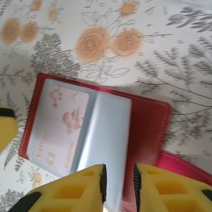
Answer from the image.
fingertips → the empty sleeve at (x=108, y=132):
6.8 cm.
